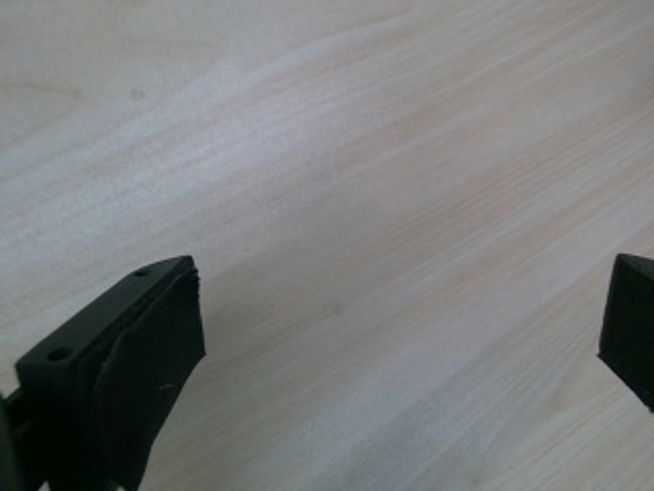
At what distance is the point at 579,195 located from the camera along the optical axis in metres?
0.177

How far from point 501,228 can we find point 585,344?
0.202 feet

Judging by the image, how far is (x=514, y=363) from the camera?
6.35 inches

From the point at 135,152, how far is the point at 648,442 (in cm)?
22.7

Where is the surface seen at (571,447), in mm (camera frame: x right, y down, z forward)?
(96, 79, 167)

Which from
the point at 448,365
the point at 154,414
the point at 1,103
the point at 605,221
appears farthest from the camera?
the point at 605,221

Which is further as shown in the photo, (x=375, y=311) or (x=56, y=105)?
(x=375, y=311)

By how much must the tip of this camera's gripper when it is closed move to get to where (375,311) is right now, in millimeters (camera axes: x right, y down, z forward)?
(-2, 14, 33)

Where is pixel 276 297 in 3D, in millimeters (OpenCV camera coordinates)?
(-15, 16, 136)

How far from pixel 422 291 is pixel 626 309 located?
7.3 centimetres

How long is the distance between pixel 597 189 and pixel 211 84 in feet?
0.520

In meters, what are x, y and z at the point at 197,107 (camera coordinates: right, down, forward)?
(-0.038, -0.040, 0.132)

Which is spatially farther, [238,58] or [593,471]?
[593,471]

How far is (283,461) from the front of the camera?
5.23 inches

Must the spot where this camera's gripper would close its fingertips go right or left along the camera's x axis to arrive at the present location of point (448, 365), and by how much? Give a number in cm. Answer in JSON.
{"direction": "right", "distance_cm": 2.5}

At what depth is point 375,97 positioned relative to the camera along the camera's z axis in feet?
0.494

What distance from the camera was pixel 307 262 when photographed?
139 millimetres

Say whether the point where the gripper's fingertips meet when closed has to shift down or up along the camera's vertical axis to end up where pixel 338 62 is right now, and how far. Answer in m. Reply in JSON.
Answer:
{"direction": "up", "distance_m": 0.068}

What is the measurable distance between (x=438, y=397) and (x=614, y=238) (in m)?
0.107

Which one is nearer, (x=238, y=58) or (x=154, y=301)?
(x=154, y=301)

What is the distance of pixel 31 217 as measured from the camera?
0.387 ft

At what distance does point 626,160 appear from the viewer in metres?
0.188

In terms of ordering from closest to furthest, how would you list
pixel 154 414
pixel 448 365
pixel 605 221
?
pixel 154 414 → pixel 448 365 → pixel 605 221

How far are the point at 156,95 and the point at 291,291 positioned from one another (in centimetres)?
6.8

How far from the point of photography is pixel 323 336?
0.140m

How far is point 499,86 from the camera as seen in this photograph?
16.8cm

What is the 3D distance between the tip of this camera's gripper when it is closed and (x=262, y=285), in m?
0.043
